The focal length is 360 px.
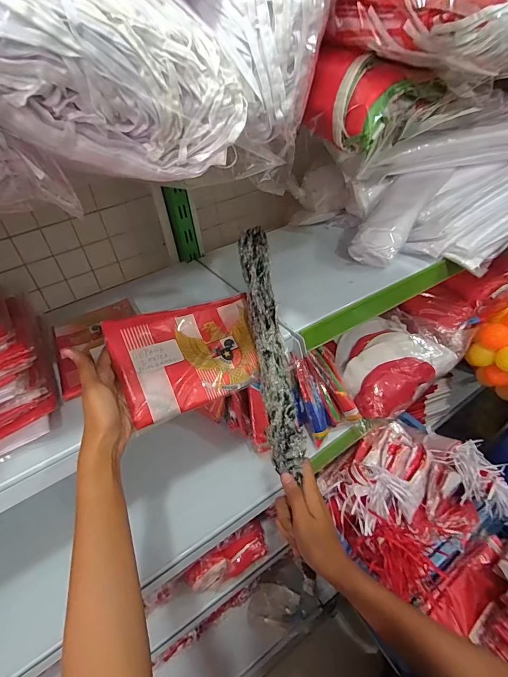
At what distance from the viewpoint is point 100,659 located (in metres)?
0.301

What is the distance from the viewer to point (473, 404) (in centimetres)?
138.2

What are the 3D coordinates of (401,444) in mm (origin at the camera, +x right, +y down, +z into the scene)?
(355, 255, 869)

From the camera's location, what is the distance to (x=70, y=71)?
164 millimetres

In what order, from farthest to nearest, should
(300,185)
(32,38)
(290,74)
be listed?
(300,185) > (290,74) > (32,38)

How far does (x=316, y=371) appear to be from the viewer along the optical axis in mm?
760

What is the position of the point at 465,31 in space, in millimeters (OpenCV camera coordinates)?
(137, -198, 232)

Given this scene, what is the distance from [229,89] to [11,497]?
451 mm

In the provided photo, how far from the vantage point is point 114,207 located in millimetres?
649

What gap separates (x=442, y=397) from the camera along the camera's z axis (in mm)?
1095

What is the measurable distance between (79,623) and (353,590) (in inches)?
10.41

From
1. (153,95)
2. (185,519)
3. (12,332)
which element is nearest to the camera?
(153,95)

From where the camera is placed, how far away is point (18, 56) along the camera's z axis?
0.503 feet

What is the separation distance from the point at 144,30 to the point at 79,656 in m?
0.439

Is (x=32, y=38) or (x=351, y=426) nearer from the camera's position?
(x=32, y=38)

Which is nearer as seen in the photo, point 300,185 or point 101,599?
point 101,599

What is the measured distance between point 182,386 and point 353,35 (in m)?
0.378

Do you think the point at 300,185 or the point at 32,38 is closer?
the point at 32,38

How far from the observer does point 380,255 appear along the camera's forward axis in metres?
0.639

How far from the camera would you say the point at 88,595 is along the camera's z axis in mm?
322

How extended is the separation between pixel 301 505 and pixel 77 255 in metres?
0.574

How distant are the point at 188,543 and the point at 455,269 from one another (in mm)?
738

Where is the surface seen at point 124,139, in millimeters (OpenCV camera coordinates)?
(-73, -112, 202)
